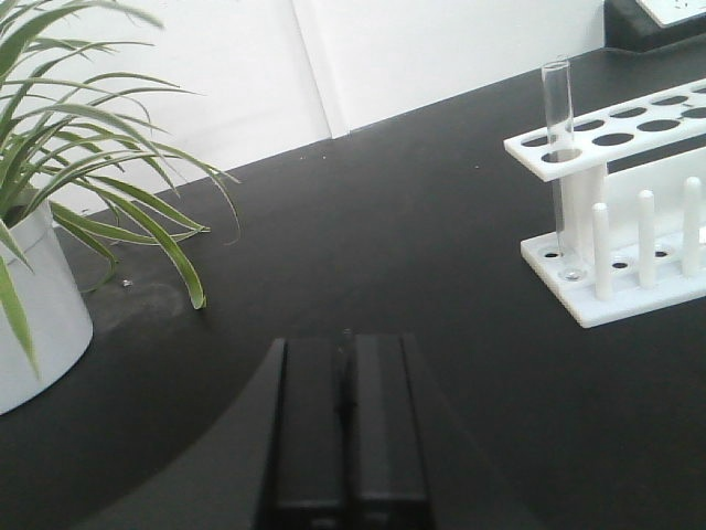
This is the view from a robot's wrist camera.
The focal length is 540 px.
1. The white pot at (40,314) is how far from the camera? Reply in plain English.
It's 420 mm away.
2. Is the spot at pixel (184,201) at less than 300 mm from the camera? (yes/no)
No
3. What's farther from the viewpoint: the spot at pixel (303,392) or the spot at pixel (370,462)? Reply in plain English.
I think the spot at pixel (303,392).
4. how far away is the spot at pixel (331,76) from the white pot at (40,314)
Reply in plain English.
I'd say 514 mm.
5. Let me know the depth of the spot at pixel (331,76). Reply in plain English.
Roughly 785 mm.
6. What's the camera's distance to the spot at pixel (280,43)? Reply in plain English.
756 mm, roughly.
7. How far is the spot at pixel (370,462) located from the spot at pixel (184,201)? Reply in plain English.
My estimate is 703 mm.
